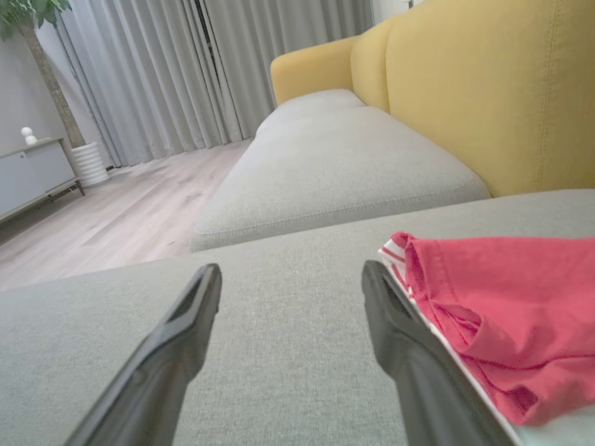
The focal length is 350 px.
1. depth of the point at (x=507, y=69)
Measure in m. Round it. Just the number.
0.54
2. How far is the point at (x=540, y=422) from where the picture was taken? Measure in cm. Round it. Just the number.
17
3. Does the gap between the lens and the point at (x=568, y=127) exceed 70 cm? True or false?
false
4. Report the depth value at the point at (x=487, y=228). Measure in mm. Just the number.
359
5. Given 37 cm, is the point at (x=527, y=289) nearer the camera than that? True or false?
true
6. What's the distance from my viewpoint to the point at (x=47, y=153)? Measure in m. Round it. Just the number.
2.55
